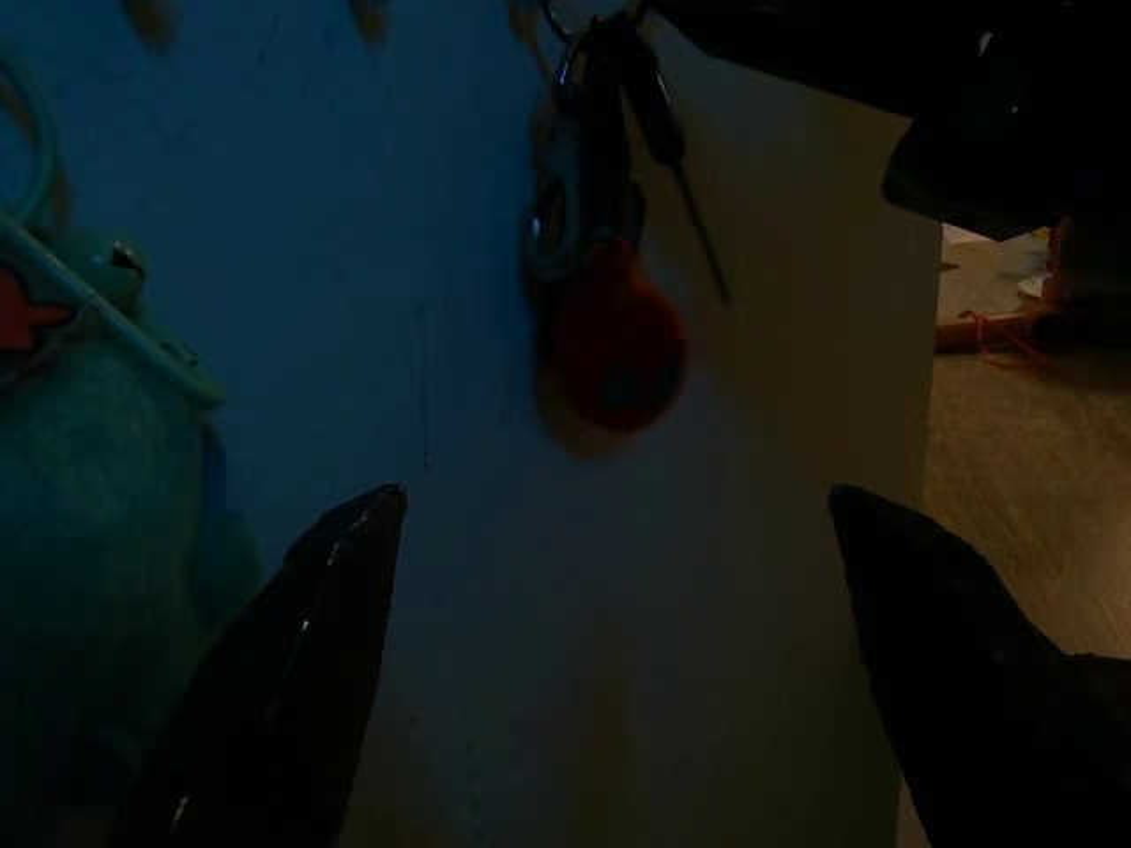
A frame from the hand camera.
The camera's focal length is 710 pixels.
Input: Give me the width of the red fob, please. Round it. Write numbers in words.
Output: Four centimetres
